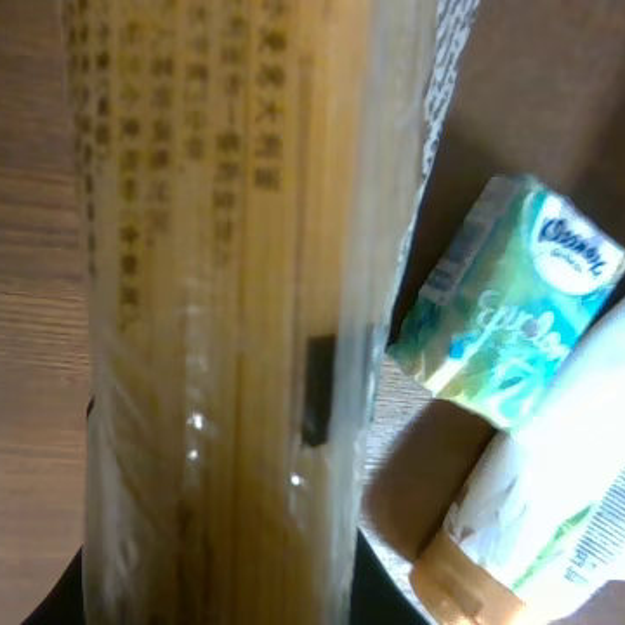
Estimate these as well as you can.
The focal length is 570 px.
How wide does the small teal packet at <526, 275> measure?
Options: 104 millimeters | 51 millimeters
51 millimeters

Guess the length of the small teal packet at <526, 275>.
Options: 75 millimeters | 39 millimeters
75 millimeters

